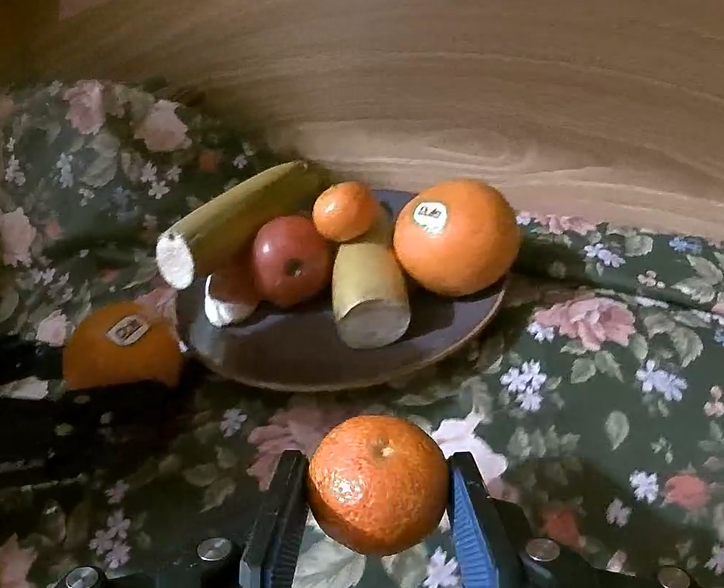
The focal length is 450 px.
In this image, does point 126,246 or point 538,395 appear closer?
point 538,395

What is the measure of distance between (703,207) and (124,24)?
1.708ft

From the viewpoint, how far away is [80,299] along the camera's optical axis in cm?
30.1

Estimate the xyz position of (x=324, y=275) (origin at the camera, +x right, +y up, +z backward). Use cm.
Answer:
(-2.0, 1.0, -23.9)

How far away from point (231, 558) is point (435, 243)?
16.9cm

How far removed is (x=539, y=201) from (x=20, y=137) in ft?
1.376

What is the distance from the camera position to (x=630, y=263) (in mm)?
254

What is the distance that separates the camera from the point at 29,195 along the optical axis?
0.977ft

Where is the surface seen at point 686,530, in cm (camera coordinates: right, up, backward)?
(13.0, -8.8, -12.4)

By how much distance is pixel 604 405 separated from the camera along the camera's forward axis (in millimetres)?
179

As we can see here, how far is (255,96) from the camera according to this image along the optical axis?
34.8cm

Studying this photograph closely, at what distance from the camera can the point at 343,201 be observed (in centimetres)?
22.9

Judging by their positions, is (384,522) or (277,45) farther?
(277,45)

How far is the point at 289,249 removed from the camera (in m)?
0.230

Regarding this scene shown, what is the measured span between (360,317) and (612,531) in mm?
143

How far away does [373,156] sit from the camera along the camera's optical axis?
0.347 metres

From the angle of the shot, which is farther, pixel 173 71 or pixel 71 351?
pixel 173 71

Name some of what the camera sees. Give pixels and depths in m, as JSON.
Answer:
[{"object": "large stickered orange", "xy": [122, 348], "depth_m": 0.178}, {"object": "mandarin", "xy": [377, 484], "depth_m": 0.097}, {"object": "wooden wall", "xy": [531, 58], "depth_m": 0.257}, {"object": "dark brown plate", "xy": [313, 348], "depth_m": 0.224}]
